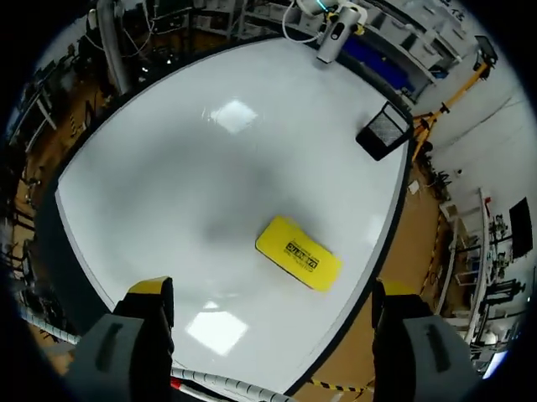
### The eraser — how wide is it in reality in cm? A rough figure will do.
Approx. 5cm

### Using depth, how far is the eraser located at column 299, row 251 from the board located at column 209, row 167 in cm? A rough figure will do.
Approx. 17cm

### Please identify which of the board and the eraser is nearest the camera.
The eraser

